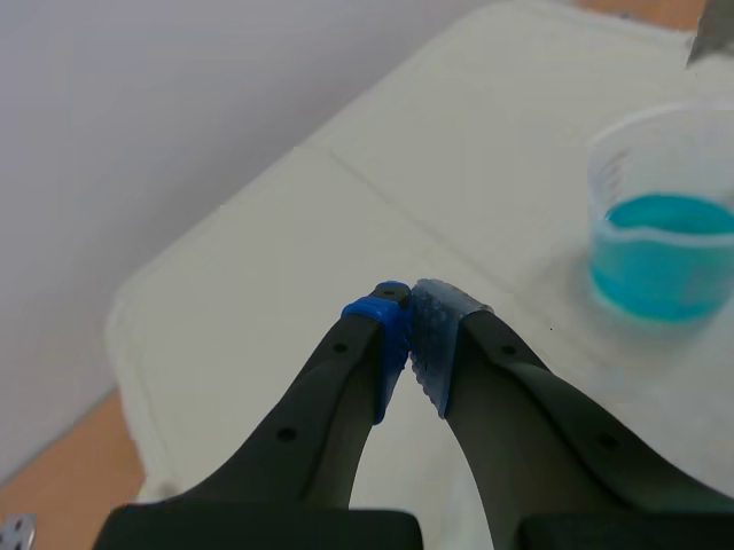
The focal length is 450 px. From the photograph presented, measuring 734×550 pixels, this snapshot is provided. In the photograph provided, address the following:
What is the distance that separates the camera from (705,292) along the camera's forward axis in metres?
0.234

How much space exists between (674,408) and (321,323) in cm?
22.2

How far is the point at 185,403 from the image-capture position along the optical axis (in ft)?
1.102

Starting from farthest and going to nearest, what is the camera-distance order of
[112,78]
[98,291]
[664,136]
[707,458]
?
[98,291], [112,78], [664,136], [707,458]

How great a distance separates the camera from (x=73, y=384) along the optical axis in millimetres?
636

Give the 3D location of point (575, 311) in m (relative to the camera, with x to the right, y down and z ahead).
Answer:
(0.124, 0.016, 0.273)

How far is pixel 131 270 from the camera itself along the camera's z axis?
1.943ft

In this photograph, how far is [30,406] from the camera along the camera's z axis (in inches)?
24.26

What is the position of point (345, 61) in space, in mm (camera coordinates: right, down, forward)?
(-33, -299, 601)

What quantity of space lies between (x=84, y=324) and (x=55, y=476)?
22.7 centimetres

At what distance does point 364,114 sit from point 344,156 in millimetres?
59

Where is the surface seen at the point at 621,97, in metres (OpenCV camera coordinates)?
(0.198, -0.147, 0.352)

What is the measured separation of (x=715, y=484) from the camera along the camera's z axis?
8.10 inches

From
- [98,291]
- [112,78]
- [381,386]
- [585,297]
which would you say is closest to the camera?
[381,386]

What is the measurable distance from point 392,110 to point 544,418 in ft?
1.386

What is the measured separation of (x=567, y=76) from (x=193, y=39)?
386mm

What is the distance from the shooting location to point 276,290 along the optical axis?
0.368 meters

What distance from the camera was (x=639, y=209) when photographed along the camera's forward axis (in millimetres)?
271

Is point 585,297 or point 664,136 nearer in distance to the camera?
point 664,136

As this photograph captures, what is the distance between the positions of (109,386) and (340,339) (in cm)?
71.0

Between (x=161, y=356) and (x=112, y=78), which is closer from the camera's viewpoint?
(x=161, y=356)

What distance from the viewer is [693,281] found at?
0.741ft

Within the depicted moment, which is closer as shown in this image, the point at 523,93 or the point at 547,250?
the point at 547,250
